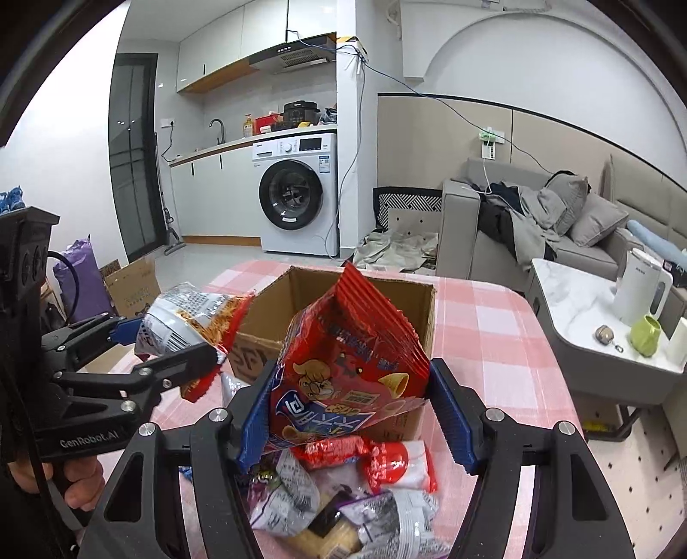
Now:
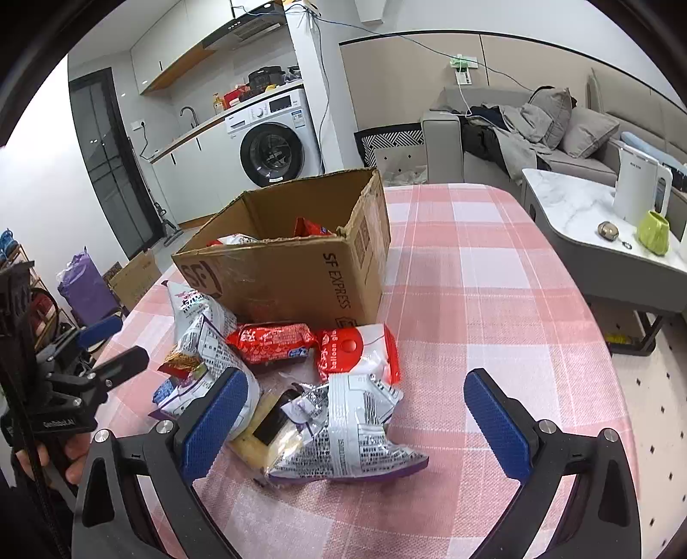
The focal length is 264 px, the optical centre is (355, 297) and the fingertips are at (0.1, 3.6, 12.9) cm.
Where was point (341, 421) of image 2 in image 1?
[409, 530]
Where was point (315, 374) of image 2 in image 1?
[359, 477]
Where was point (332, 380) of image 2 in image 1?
[398, 498]
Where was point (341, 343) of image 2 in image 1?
[389, 456]
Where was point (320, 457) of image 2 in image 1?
[389, 555]
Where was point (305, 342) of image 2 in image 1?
[359, 453]
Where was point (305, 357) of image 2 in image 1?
[352, 462]
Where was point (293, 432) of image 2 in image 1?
[348, 529]
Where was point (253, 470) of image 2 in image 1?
[309, 556]
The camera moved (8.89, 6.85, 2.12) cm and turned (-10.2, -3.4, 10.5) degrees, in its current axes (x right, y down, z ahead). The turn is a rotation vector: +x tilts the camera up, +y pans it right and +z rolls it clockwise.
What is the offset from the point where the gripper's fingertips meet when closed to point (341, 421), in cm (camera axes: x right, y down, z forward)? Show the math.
Same point in image 1: (409, 530)
Lens distortion: too large to triangulate
Estimated depth ≈ 14.5 cm
Right of the camera ≈ -0.8 cm
Down from the camera ≈ 7.3 cm
From the fingertips = (right, down, depth) - fingertips = (-0.8, 7.3, 14.5) - (0.1, 3.6, 12.9) = (-0.9, 3.7, 1.6) cm
Between the fingers? no
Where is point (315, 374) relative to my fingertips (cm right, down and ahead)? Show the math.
Same point in image 1: (359, 477)
Lens distortion: too large to triangulate
Estimated depth ≈ 23.8 cm
Right of the camera ≈ -3.7 cm
Down from the camera ≈ 7.2 cm
From the fingertips = (right, down, depth) - fingertips = (-3.7, 7.2, 23.8) - (0.1, 3.6, 12.9) = (-3.8, 3.6, 10.9) cm
Between the fingers? no
